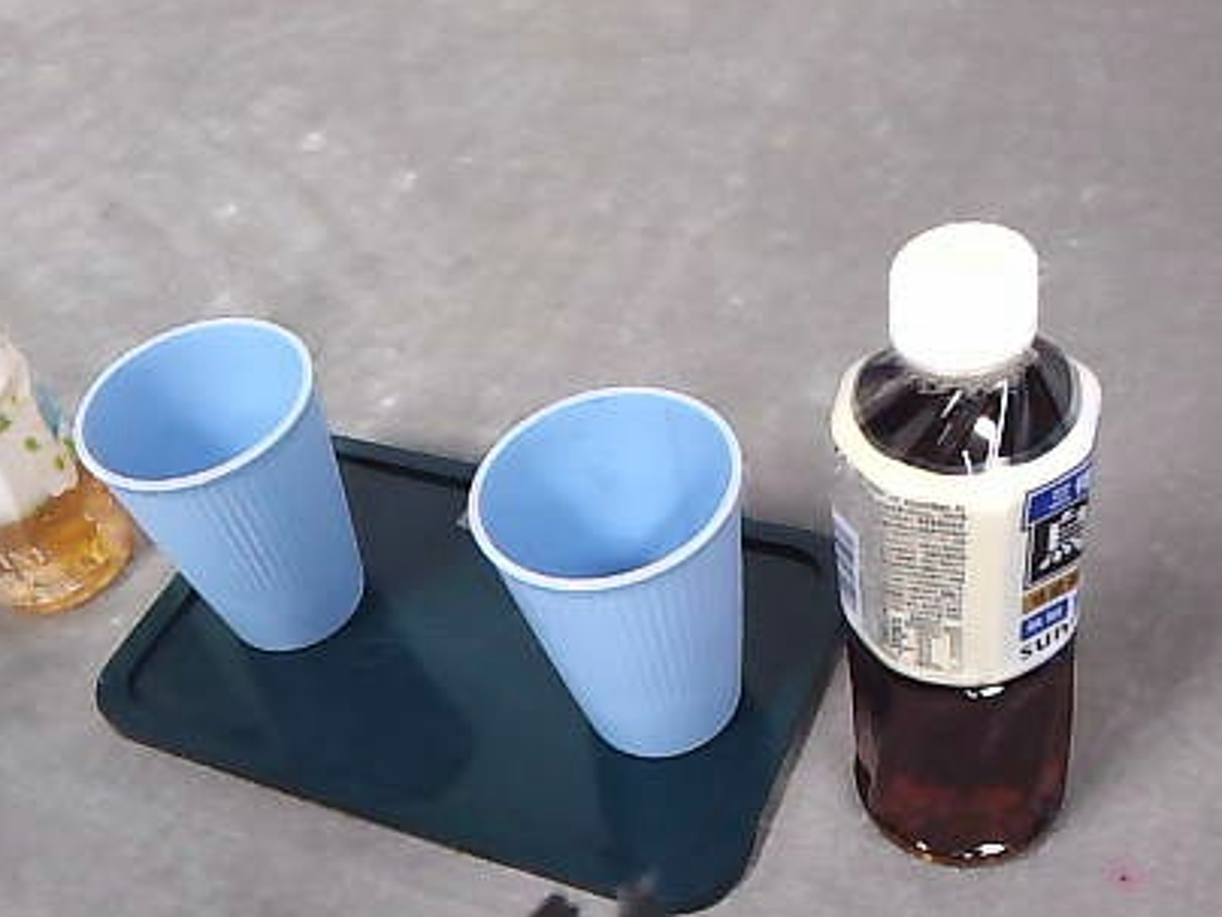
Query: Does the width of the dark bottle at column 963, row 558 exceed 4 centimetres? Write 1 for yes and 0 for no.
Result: 1
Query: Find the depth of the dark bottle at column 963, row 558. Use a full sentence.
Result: The z-distance from the camera to the dark bottle at column 963, row 558 is 315 millimetres.
